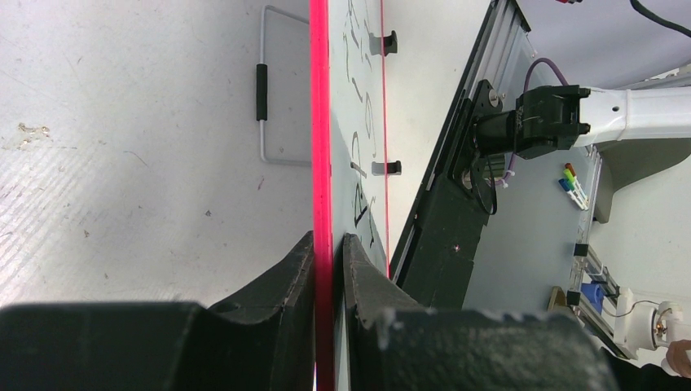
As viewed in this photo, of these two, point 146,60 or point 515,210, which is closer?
point 146,60

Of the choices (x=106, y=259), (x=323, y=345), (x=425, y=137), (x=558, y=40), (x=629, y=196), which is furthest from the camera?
(x=629, y=196)

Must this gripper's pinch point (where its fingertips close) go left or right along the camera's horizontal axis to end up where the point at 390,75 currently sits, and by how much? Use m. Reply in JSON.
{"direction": "right", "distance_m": 0.065}

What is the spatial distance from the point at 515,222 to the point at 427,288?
10.62 inches

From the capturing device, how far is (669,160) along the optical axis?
2044 mm

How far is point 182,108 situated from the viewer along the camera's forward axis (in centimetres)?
29.1

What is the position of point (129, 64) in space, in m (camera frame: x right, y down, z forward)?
(-0.165, -0.104, 0.268)

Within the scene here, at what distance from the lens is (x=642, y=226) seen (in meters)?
2.046

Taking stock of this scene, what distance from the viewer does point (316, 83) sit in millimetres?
115

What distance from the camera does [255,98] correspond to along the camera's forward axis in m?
0.332

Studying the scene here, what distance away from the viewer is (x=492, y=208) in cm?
58.0

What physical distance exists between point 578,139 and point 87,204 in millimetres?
517

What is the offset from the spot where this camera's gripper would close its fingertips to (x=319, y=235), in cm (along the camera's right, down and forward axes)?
(-0.2, -0.5, -3.7)

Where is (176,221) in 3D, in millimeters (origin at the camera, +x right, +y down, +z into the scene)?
(-136, 18, 286)

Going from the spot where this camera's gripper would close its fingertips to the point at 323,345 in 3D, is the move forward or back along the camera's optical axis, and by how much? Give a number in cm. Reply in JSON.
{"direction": "back", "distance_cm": 4.4}

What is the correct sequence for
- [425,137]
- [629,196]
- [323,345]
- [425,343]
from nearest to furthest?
[425,343]
[323,345]
[425,137]
[629,196]

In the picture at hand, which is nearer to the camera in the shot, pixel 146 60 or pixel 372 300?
pixel 372 300

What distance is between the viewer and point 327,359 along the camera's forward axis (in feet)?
0.342

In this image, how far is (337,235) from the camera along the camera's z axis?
0.123 meters

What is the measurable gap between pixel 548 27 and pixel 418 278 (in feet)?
1.867

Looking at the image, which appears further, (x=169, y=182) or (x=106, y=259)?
(x=169, y=182)

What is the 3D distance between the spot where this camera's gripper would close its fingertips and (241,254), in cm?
19.3

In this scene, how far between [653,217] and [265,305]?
2674mm

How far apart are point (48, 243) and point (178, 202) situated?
8.7cm

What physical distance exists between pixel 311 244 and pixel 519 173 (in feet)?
2.080

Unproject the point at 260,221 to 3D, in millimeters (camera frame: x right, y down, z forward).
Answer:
(-78, 20, 331)

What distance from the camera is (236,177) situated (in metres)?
0.318
